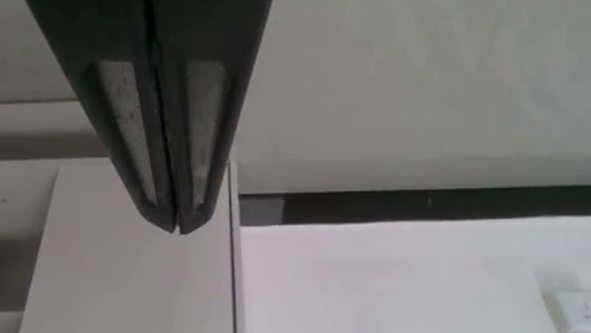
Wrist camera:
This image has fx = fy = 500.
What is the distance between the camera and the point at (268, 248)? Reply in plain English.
Approximately 80.2cm.
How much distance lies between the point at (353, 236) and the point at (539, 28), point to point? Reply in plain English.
Estimated: 37.8cm.
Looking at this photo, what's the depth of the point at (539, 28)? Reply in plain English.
Somewhere near 68.1cm.
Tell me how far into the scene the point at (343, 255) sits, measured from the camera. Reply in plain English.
80.4cm from the camera.
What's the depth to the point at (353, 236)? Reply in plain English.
82.7cm from the camera.
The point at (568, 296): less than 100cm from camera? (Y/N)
Y.
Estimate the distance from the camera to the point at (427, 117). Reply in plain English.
76.9cm or so.
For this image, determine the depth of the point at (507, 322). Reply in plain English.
Somewhere near 76.1cm.
